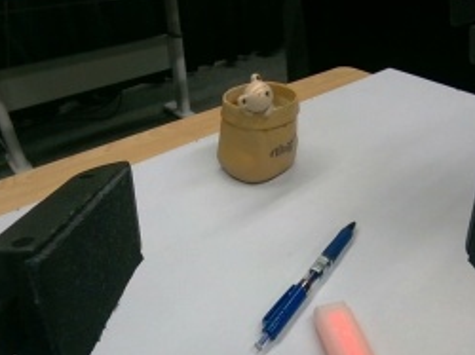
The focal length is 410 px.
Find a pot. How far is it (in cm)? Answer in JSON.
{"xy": [259, 131], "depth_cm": 38.9}
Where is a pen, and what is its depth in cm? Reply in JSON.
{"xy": [304, 285], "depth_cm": 30.2}
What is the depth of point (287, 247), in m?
0.348
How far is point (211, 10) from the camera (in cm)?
238.8
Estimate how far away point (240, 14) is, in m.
2.517
